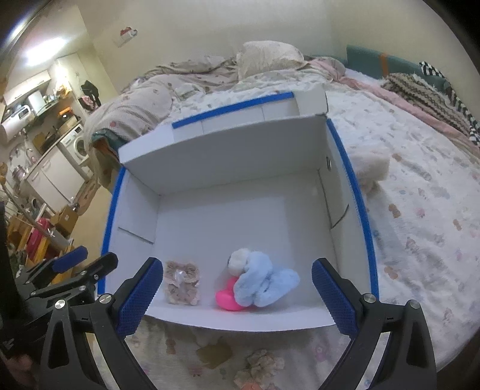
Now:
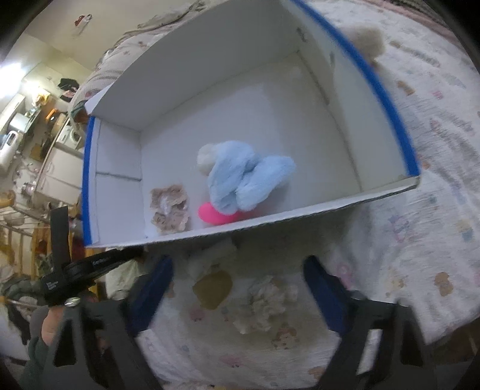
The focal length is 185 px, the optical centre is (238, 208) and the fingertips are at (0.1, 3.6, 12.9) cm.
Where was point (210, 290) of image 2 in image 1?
[213, 355]
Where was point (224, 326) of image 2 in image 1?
[221, 382]
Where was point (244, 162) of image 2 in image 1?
[266, 273]
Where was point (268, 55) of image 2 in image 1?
[295, 169]
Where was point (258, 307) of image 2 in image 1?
[255, 371]
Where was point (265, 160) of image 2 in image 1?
[280, 273]
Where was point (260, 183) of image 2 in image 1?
[275, 292]
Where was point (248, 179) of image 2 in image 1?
[266, 286]
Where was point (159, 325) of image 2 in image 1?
[157, 373]
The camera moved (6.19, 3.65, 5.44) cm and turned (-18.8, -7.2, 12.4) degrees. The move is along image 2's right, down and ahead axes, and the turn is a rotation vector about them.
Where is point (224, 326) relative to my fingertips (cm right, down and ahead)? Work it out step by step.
In image 1: (221, 382)
Lens distortion: too large to triangulate
Estimated depth ≈ 17.8 cm
Right of the camera ≈ -1.6 cm
Down from the camera ≈ 13.5 cm
From the fingertips = (right, down, depth) - fingertips = (-1.6, 13.5, 17.8) - (0.1, 3.6, 12.9) = (-1.7, 9.9, 4.9) cm
Would closing now pinch that exact spot? no
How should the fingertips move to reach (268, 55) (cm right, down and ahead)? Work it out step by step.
In image 1: (295, 169)
Lens distortion: too large to triangulate
Estimated depth ≈ 19.1 cm
Right of the camera ≈ 4.1 cm
Down from the camera ≈ -21.3 cm
From the fingertips = (right, down, depth) - fingertips = (4.1, -21.3, 19.1) - (0.1, 3.6, 12.9) = (4.0, -24.9, 6.2) cm
Would closing now pinch that exact spot? no
